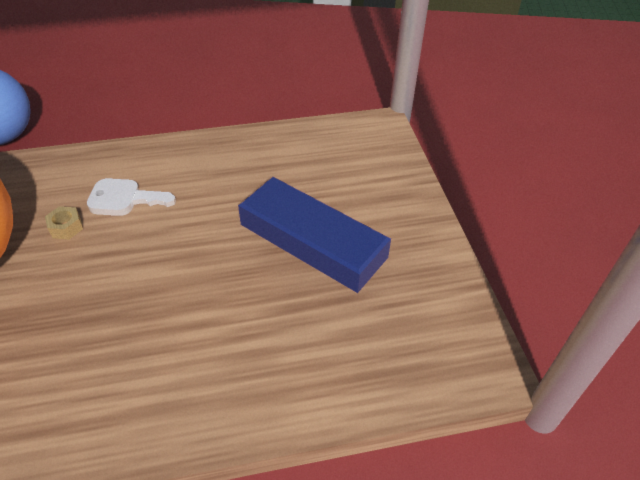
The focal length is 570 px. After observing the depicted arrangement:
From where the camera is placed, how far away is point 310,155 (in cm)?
28.2

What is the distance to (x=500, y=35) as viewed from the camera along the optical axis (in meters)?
0.38

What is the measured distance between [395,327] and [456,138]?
0.447 feet

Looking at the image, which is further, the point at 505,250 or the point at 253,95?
the point at 253,95

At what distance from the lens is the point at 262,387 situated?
0.20 m

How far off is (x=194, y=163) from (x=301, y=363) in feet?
0.40

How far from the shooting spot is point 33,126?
0.31 meters

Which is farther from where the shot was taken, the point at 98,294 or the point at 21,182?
the point at 21,182

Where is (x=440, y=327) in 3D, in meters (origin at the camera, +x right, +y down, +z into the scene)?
(0.046, 0.033, 0.216)

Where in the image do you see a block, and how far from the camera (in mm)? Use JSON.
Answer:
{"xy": [315, 233], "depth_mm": 228}

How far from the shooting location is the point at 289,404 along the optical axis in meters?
0.20

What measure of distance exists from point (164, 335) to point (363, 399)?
7.7 cm

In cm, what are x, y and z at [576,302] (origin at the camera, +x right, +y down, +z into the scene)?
(10.7, 2.6, 23.8)

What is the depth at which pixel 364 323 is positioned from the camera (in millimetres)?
217

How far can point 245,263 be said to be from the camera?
236 millimetres

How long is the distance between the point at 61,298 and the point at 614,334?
0.19 m

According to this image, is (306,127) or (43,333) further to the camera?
(306,127)

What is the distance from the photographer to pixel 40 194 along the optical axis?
0.859 ft
